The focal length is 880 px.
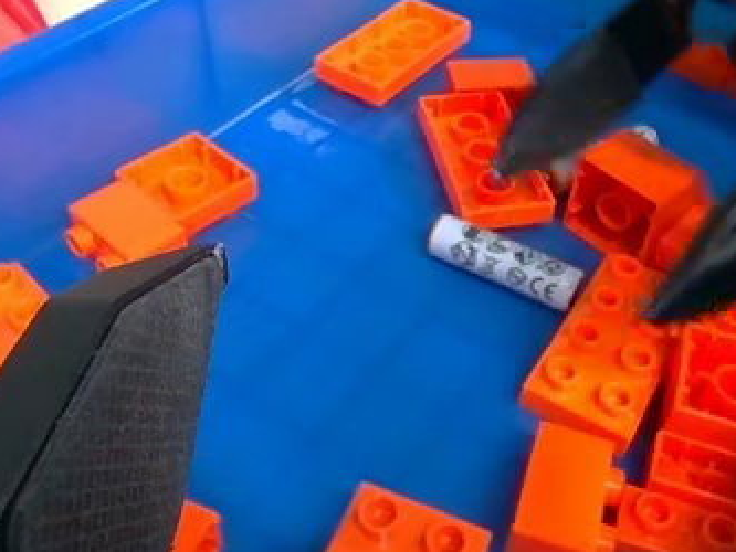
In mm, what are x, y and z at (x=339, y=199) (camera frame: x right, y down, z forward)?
(-9, -25, 282)

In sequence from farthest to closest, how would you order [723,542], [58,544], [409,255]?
[409,255], [723,542], [58,544]

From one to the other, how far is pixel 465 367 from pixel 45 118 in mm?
134

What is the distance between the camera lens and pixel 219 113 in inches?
11.75

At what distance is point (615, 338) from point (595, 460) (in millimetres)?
44

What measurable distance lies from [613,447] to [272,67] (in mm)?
182

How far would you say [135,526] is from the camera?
7.7cm

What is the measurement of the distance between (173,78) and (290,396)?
10.9cm

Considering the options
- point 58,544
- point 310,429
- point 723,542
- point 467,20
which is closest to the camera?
point 58,544

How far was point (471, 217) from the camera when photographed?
0.870ft

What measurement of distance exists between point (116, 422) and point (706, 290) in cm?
13.8

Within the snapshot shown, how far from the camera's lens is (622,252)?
26.5cm

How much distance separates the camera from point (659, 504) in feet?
0.652

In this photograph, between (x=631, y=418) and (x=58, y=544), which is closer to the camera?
(x=58, y=544)

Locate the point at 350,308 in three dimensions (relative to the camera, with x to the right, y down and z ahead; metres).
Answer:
(-0.005, 0.009, 0.254)

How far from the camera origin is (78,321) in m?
0.076

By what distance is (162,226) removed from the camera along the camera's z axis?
24.8 centimetres

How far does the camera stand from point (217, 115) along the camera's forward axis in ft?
0.977

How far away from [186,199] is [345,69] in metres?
0.090

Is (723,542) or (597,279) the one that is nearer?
(723,542)

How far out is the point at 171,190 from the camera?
26.0cm

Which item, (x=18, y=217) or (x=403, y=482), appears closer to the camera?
(x=403, y=482)

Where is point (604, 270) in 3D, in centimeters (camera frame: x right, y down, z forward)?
(7.0, -0.2, 25.3)
